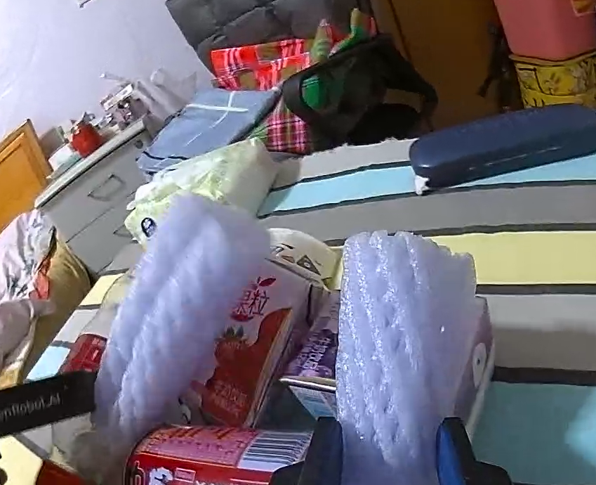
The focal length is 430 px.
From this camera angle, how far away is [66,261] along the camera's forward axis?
3.696ft

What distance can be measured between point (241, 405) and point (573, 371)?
0.433 ft

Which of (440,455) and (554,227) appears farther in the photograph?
(554,227)

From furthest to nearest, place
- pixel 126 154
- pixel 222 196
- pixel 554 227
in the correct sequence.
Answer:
pixel 126 154
pixel 222 196
pixel 554 227

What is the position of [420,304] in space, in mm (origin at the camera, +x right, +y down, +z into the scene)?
(32, 16, 110)

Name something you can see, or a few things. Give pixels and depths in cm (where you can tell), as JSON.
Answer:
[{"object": "strawberry drink carton", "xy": [247, 351], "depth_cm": 16.7}, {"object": "white foam net sleeve", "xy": [394, 365]}, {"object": "dark blue glasses case", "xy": [507, 144]}, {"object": "red milk can", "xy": [198, 478], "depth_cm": 12.3}]

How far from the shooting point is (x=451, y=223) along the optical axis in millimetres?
251

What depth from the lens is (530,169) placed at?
0.868ft

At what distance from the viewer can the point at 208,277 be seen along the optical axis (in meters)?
0.16

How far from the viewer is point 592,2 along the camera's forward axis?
64.6 centimetres

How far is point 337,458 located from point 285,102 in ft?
1.93

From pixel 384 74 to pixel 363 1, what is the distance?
0.16 metres

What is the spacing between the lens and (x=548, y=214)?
0.719 feet

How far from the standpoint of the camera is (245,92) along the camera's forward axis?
0.86m

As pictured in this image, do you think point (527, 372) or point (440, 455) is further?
point (527, 372)

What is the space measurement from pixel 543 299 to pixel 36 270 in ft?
4.16

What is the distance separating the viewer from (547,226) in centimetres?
21.1

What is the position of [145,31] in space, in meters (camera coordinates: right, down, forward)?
(-0.571, -0.767, 1.353)
